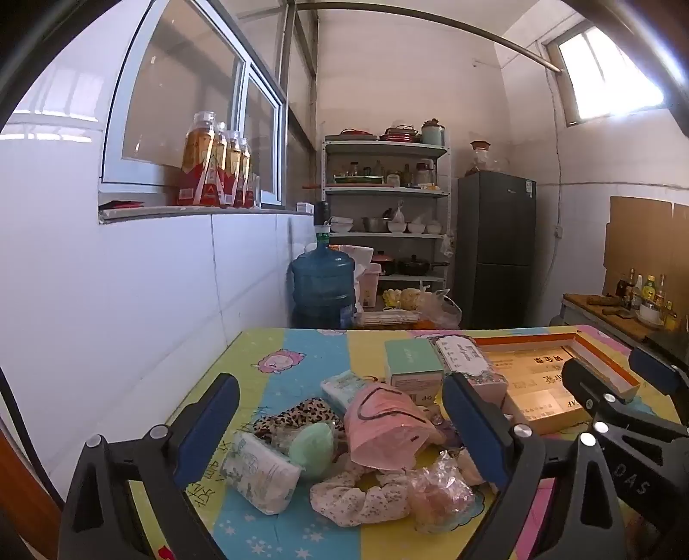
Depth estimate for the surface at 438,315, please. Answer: Close to 113.6 cm.
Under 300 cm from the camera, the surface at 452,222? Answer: Yes
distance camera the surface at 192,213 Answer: The depth is 36.3 cm.
